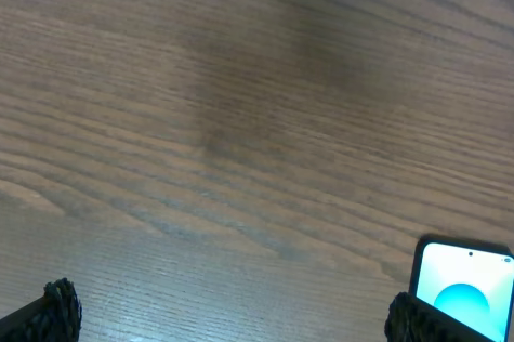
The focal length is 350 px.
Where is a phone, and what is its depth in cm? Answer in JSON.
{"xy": [464, 273], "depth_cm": 26.3}
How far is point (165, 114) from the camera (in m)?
0.267
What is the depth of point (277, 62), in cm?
27.1
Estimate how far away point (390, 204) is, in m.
0.271
